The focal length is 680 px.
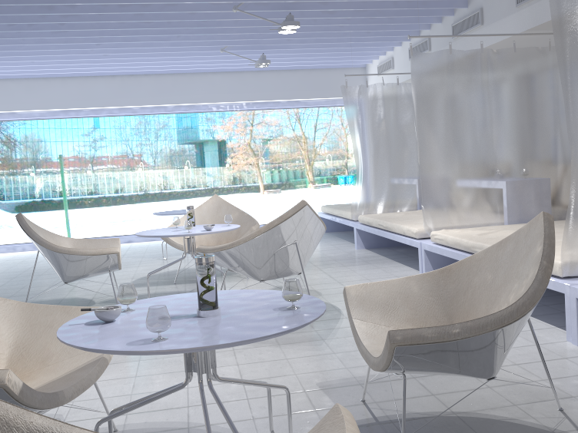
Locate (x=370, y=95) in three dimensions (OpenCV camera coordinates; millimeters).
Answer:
(930, -1374, 7678)

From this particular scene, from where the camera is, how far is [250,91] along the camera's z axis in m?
10.3

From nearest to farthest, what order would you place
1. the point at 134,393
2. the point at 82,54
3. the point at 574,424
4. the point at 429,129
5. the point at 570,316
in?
the point at 574,424 < the point at 134,393 < the point at 570,316 < the point at 429,129 < the point at 82,54

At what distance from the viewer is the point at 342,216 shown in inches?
333

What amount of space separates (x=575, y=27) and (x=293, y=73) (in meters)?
7.28

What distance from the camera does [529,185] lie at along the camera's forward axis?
5.67 meters

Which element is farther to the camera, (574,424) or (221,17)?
(221,17)

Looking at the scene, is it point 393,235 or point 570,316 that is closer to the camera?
point 570,316

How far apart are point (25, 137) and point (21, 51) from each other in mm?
3722

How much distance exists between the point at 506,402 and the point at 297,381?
37.4 inches

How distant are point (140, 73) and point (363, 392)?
26.5 feet

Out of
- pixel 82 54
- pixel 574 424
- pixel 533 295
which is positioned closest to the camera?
pixel 533 295

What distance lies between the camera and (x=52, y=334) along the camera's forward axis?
270 centimetres

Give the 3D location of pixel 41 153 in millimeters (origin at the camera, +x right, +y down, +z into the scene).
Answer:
(-4104, -1057, 11560)

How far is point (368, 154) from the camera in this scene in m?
7.72

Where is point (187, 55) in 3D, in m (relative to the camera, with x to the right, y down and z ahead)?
(-1.28, -2.04, 8.68)

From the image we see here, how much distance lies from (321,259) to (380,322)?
172 inches

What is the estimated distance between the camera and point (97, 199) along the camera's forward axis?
1175 centimetres

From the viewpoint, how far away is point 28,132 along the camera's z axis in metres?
11.5

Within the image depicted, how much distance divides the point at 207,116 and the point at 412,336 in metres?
10.3

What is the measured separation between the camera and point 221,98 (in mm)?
10193

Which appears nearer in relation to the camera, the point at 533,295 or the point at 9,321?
the point at 533,295

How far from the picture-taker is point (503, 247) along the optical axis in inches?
104
